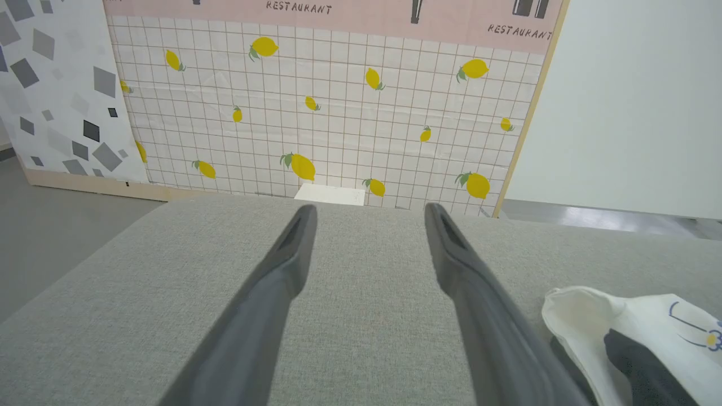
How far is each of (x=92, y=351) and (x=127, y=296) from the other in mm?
57

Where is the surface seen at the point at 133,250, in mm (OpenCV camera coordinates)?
(-264, 67, 319)

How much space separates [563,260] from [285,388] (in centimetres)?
35.2

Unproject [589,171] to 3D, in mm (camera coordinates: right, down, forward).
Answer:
(894, -83, 1049)

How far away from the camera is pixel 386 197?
987mm

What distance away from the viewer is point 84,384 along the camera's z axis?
0.607 feet

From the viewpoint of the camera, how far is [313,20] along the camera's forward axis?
2.456 ft

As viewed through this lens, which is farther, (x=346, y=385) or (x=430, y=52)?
(x=430, y=52)

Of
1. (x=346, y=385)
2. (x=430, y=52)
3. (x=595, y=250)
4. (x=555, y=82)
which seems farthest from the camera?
(x=555, y=82)

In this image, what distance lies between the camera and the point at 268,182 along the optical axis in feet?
3.262

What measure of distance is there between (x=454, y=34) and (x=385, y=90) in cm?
23.4

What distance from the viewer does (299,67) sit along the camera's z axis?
80.8cm

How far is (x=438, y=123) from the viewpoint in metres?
0.856

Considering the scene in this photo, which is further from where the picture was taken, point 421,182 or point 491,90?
point 421,182

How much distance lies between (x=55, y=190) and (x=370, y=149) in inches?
51.69

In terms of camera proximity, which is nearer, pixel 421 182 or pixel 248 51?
pixel 248 51

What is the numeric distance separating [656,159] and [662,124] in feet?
0.474

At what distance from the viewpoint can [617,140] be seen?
98.4 cm

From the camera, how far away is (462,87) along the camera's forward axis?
2.635 ft

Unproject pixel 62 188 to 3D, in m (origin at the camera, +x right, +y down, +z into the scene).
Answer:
(-1.201, -0.020, 1.076)

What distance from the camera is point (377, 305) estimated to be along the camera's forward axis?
26.3 cm

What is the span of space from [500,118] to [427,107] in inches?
8.76

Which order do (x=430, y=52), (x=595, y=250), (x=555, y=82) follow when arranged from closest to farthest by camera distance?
(x=595, y=250) < (x=430, y=52) < (x=555, y=82)
